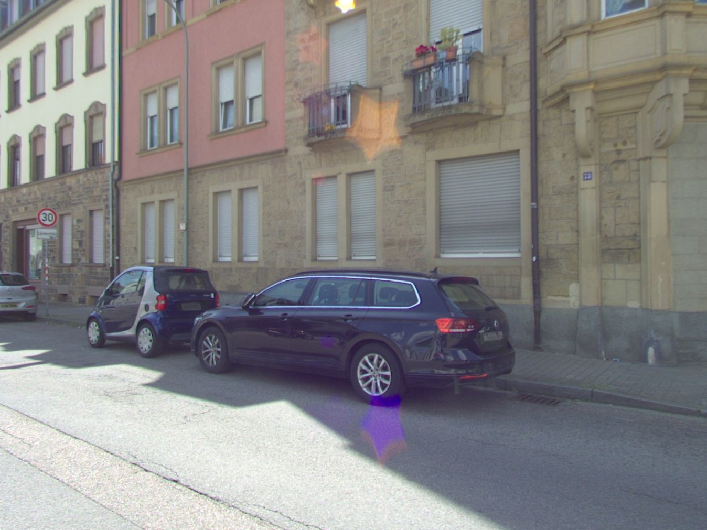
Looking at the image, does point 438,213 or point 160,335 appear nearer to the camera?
point 160,335

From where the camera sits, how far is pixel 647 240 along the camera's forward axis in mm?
7958

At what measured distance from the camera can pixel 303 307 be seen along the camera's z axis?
6.35 metres

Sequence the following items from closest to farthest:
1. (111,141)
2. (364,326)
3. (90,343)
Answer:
(364,326) → (90,343) → (111,141)

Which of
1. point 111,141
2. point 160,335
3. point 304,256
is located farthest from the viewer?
point 111,141

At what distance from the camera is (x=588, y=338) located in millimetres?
8357

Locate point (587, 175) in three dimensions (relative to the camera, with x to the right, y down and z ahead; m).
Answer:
(3.61, -1.35, 8.37)

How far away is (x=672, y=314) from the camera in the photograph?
7.84m

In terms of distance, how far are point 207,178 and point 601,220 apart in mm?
9711

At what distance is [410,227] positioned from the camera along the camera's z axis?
33.9ft

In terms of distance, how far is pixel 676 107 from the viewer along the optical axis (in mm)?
7473

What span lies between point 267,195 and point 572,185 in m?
6.89

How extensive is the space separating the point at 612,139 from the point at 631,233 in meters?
1.43

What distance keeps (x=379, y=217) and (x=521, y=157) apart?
9.59 ft

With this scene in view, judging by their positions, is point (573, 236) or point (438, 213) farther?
point (438, 213)

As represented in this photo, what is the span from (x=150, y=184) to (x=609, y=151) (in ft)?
40.7

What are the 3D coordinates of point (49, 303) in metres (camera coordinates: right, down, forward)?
(-11.70, 1.46, 19.39)

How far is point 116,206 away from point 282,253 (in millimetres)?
7504

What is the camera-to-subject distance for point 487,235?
962 cm

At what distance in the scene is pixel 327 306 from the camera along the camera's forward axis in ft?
20.9

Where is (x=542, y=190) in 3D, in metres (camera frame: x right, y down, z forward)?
(3.12, -1.22, 8.91)

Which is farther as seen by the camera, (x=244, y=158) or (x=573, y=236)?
(x=244, y=158)

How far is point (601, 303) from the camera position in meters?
8.33
